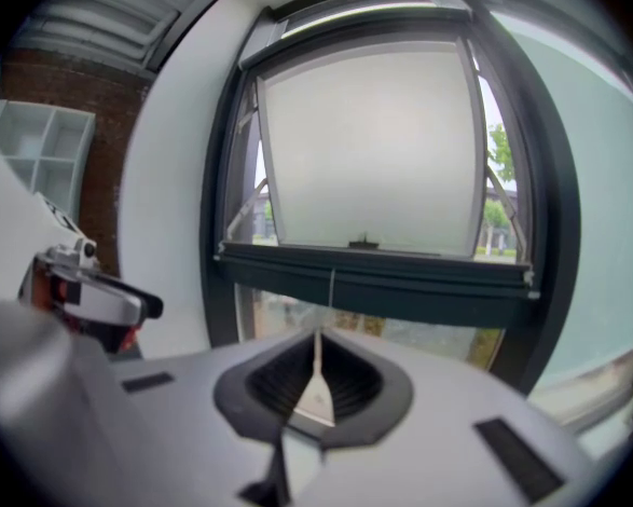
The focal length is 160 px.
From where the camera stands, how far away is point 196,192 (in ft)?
1.479

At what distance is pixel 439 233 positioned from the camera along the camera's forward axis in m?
0.492

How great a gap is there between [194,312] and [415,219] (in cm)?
84.5

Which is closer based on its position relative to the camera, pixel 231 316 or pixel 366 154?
pixel 366 154

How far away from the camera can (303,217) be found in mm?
698

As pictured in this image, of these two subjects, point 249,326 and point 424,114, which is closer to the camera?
point 424,114

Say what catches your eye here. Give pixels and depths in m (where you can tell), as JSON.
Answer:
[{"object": "pull cord", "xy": [331, 287]}, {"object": "blind", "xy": [367, 140], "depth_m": 0.472}]

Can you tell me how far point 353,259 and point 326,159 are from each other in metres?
0.443

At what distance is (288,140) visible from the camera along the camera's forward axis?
0.580m

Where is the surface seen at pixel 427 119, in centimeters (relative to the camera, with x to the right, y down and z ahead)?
(35.3, -42.5, 36.2)

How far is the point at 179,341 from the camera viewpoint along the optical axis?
0.414m

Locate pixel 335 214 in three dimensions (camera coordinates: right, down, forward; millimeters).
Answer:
(77, -157, 631)

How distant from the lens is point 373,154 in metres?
0.485

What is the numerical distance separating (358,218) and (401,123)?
1.200 ft

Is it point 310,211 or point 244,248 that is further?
point 310,211

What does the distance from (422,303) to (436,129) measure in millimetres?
527

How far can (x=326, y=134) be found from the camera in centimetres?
51.5

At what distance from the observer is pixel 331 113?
474 mm
